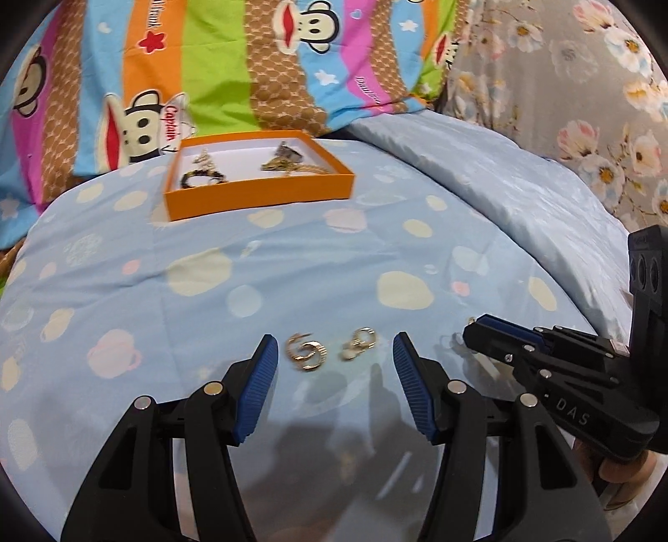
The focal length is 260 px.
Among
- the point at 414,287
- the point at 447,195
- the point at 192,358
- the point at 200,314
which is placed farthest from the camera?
the point at 447,195

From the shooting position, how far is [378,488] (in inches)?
3.82

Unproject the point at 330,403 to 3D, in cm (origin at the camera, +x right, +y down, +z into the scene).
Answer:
(-0.2, 7.5, 13.1)

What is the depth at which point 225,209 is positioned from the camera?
0.238 meters

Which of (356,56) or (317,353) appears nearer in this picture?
(317,353)

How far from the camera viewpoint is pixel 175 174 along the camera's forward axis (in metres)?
0.255

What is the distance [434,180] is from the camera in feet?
1.316

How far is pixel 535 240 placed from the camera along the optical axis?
276 mm

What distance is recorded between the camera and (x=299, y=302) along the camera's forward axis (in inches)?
6.99

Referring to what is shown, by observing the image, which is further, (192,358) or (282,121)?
(282,121)

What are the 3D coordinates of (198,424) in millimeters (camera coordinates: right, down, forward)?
(-38, 44, 56)

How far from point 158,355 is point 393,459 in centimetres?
15.3

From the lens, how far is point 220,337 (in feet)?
0.485

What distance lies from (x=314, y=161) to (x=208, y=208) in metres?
0.193

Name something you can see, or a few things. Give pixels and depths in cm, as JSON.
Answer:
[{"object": "striped monkey-print quilt", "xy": [234, 75], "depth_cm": 39.0}, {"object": "pale charm", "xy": [359, 343], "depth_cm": 16.2}, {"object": "orange tray", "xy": [259, 196], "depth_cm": 24.6}, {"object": "gold spiral earring", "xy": [306, 352], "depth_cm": 15.1}, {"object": "pale blue pillow", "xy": [501, 188], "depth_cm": 37.1}]

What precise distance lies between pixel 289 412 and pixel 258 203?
0.201 meters

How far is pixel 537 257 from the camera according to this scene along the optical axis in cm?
27.8
